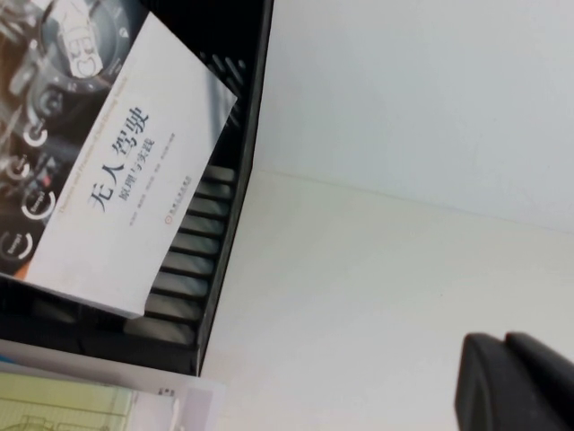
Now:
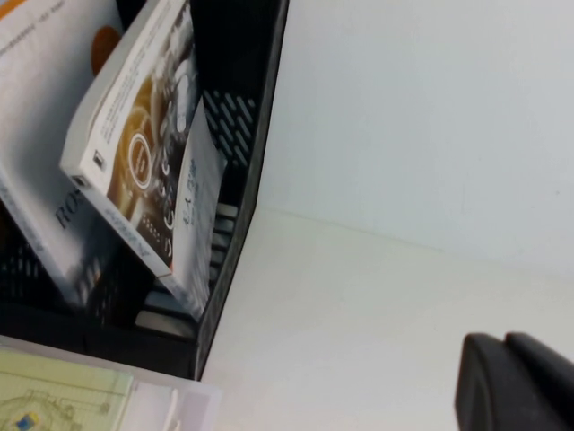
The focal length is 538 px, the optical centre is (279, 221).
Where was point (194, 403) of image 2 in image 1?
[197, 401]
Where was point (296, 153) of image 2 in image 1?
[293, 113]
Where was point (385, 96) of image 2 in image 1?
[390, 53]
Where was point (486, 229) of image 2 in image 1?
[496, 186]
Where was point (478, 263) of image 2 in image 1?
[486, 219]
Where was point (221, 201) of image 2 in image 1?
[213, 164]
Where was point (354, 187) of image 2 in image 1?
[357, 147]
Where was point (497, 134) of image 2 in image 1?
[513, 91]
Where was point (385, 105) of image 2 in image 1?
[390, 62]
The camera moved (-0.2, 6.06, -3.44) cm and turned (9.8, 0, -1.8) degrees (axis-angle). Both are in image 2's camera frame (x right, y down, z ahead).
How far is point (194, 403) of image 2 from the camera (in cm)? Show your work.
Same point in image 1: (197, 401)
Lens distortion: small
Corrected for the turn = (197, 401) rotated by (-9.8, 0, 1.8) degrees = (183, 508)
Disparity in y = 508 − 403 = 105 px
Pixels from centre = 508 − 221 = 287 px
Depth = (focal length × move down − pixels from centre × move ahead) ÷ disparity = (538 × 6.06 − 287 × (-3.44)) ÷ 105 = (3260.28 − (-987.28)) ÷ 105 = 4247.56 ÷ 105 = 40.5 cm
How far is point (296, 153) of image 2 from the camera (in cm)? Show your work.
Same point in image 1: (293, 113)
Lens distortion: small
Corrected for the turn = (293, 113) rotated by (-9.8, 0, 1.8) degrees = (295, 207)
Disparity in y = 207 − 153 = 54 px
Pixels from centre = 207 − 221 = -14 px
Depth = (focal length × move down − pixels from centre × move ahead) ÷ disparity = (538 × 6.06 − (-14) × (-3.44)) ÷ 54 = (3260.28 − 48.16) ÷ 54 = 3212.12 ÷ 54 = 59.5 cm
